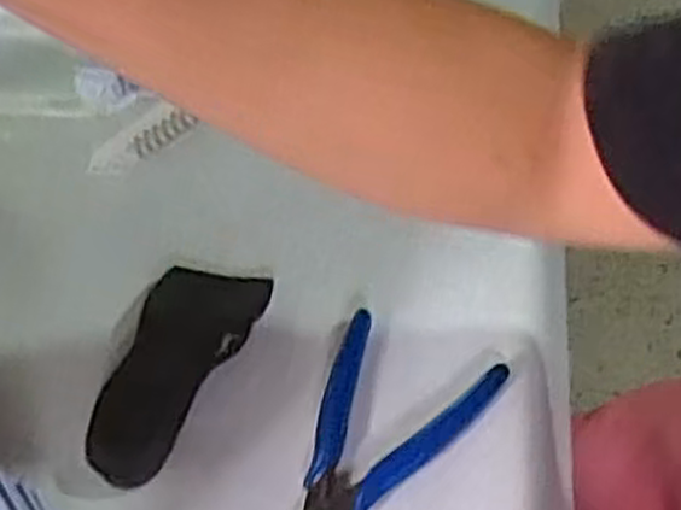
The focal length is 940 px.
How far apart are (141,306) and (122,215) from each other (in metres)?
0.070

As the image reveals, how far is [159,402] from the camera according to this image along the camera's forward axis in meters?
0.464

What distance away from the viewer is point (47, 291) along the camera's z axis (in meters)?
0.536

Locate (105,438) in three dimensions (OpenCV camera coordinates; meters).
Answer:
(-0.106, 0.085, 0.457)

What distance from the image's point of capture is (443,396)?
429 millimetres

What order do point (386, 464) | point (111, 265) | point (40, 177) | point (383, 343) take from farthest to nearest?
point (40, 177) → point (111, 265) → point (383, 343) → point (386, 464)

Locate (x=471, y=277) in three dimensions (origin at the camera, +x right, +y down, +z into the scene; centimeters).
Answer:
(6.5, 1.1, 46.1)

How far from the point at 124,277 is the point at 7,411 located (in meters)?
0.085

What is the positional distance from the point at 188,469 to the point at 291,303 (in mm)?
92

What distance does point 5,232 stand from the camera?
1.864 feet

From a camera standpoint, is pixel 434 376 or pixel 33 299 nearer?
pixel 434 376

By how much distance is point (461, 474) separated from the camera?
404 mm

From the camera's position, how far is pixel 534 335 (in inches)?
17.25

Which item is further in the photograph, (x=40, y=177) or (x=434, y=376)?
(x=40, y=177)

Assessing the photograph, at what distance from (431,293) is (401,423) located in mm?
71

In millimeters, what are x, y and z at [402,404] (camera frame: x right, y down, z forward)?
(29, 69, 433)

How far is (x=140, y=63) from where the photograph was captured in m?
0.275

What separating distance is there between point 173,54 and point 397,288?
0.220 metres

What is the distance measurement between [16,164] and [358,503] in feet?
1.003

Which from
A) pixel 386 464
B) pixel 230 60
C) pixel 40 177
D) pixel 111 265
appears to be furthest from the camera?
pixel 40 177

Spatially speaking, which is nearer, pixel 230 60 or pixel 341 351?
pixel 230 60

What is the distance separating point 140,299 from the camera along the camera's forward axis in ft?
1.660

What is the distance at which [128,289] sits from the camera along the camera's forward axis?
51.3 cm
